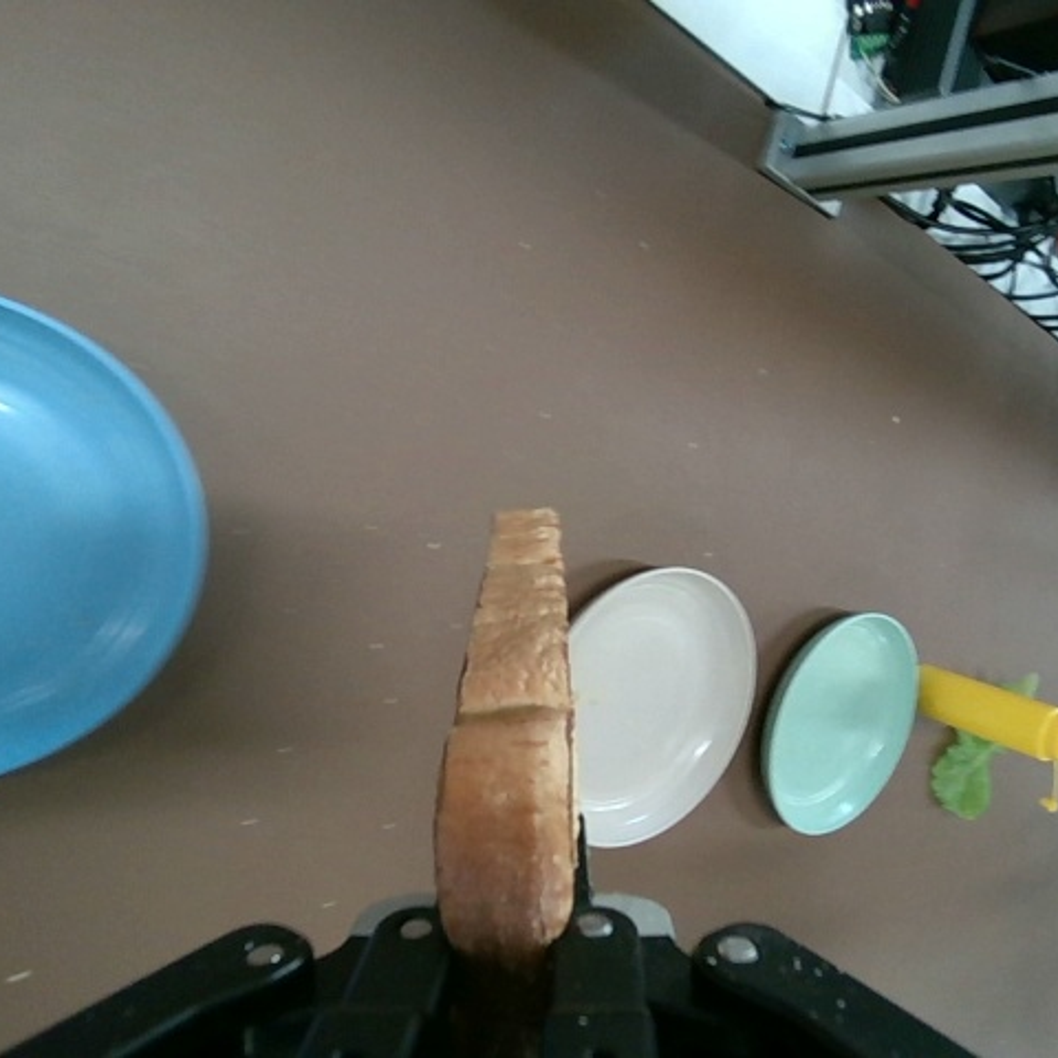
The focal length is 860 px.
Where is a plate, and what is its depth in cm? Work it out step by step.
Pixel: (38, 527)
Edge pixels: (36, 311), (36, 759)
Apparent size = 759 − 311 = 448 px
True size ≈ 18.4 cm
Distance from the camera = focal length × true size ÷ apparent size = 860 × 18.4 ÷ 448 = 35.3 cm
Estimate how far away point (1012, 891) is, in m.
1.090
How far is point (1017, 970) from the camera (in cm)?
115.7
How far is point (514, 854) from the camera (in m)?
0.111
